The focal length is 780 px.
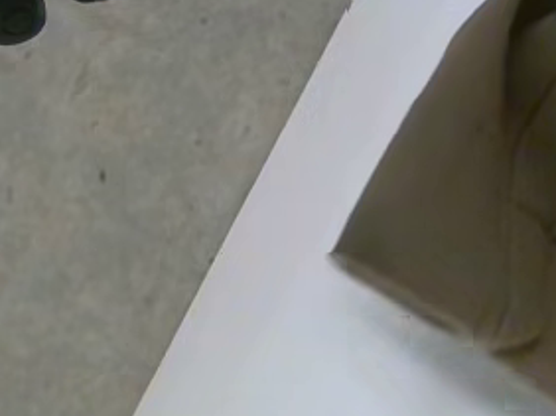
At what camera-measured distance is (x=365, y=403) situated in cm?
27.6

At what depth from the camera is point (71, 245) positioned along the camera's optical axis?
544 millimetres

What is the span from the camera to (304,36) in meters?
0.566

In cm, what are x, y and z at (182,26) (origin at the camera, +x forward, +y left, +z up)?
(54.3, 6.8, 12.7)

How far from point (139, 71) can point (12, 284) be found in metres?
0.176

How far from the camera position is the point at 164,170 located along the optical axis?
55.4cm

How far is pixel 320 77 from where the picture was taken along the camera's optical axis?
1.788 ft

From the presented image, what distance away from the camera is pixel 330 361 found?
31.7 cm

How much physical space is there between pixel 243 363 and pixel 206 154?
0.649 feet

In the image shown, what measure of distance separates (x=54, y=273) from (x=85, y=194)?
2.41 inches

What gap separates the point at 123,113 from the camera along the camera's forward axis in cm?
54.1

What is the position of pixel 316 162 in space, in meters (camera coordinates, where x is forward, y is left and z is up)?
(0.458, -0.022, 0.026)

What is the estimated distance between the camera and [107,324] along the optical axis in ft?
1.835

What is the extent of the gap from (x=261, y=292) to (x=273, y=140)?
0.534ft

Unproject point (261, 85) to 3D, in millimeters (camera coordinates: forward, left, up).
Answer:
(563, 13, 88)

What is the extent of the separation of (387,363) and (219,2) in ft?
1.138

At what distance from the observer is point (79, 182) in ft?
1.771
